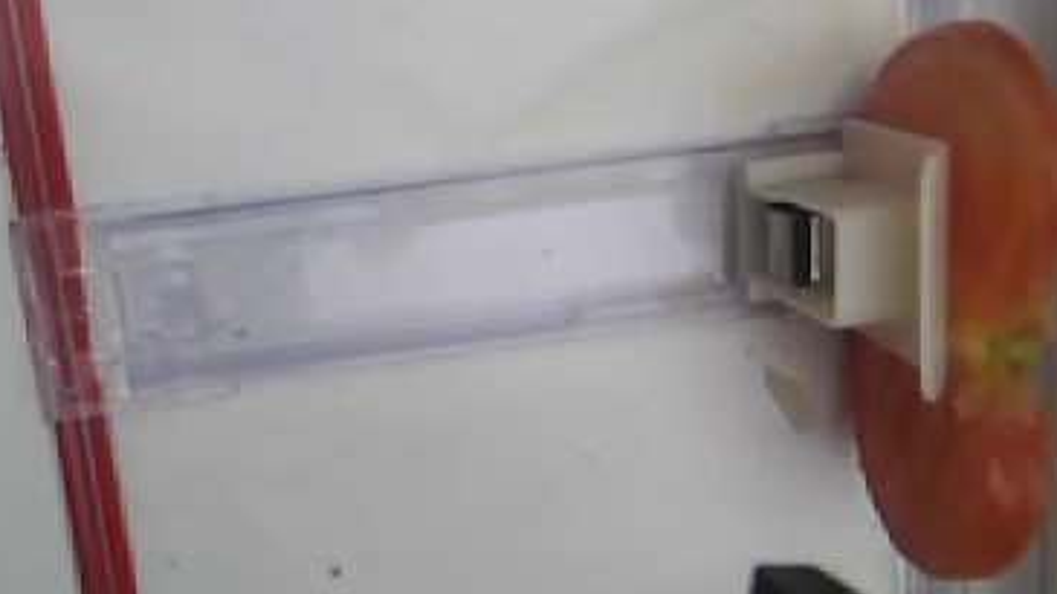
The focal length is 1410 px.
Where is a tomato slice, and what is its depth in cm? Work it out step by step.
Pixel: (959, 467)
Edges: (944, 577), (983, 25)
Apparent size = √((983 − 944)² + (577 − 25)²) = 553 px
Actual size ≈ 9.1 cm
Distance = focal length × actual size / apparent size = 1410 × 9.1 / 553 = 23.2 cm
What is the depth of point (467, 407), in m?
0.28
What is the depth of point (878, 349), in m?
0.25
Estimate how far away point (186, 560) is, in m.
0.28
